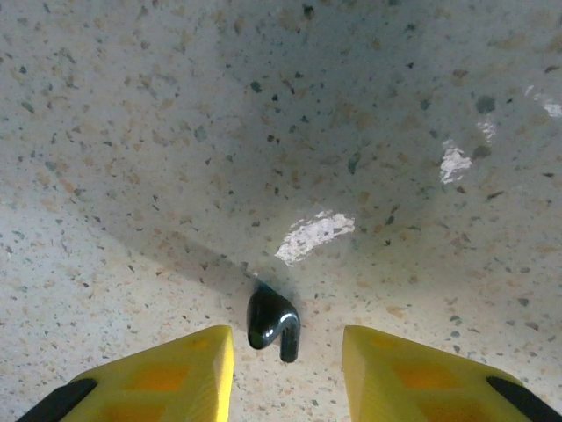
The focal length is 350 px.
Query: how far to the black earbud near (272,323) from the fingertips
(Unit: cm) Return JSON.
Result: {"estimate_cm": 0.7}
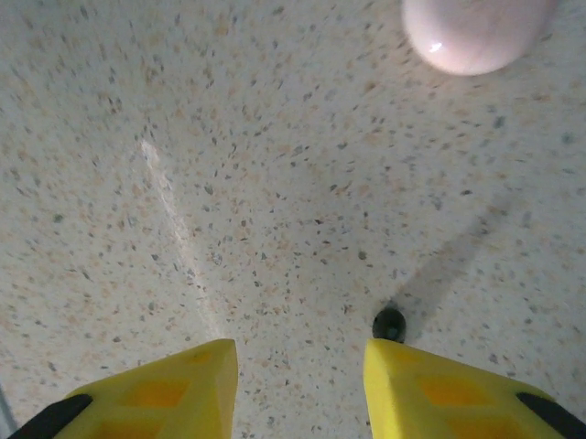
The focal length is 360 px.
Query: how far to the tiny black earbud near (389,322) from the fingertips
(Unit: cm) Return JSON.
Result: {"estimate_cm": 6.4}
